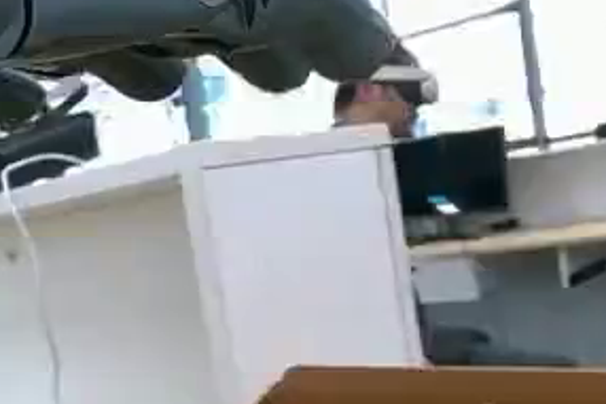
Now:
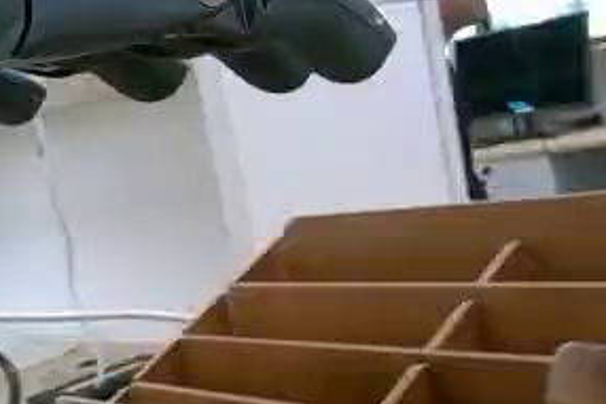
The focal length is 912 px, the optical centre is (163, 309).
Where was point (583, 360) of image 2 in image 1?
out of view
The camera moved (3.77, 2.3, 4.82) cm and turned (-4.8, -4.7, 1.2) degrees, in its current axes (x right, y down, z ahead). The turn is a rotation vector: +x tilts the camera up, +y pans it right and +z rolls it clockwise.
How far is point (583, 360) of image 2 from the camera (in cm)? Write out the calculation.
In image 1: out of view, so can't triangulate
Depth ~ 17.1 cm
